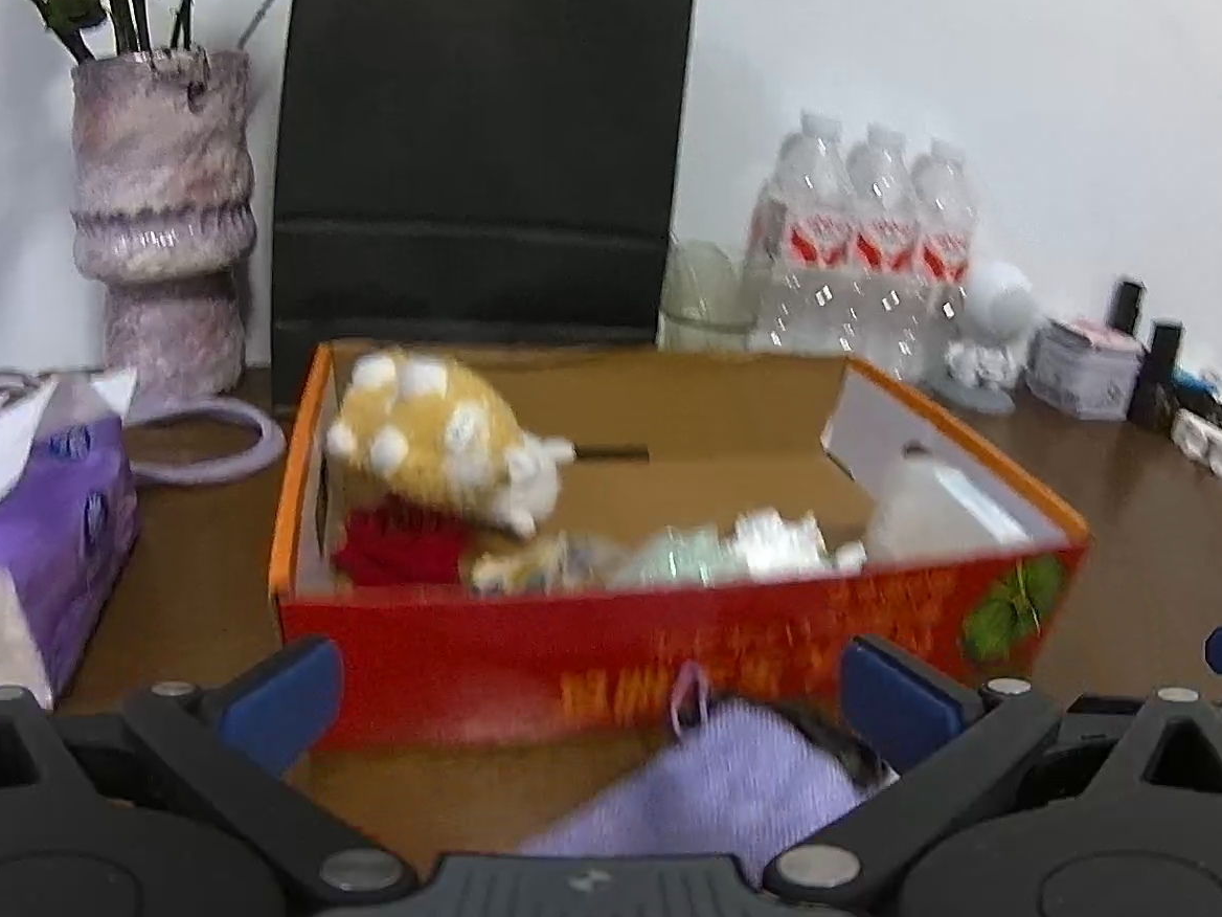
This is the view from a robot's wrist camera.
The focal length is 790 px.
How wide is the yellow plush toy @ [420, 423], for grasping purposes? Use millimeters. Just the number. 53
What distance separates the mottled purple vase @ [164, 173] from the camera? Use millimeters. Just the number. 404
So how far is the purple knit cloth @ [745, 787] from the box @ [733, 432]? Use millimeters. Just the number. 290
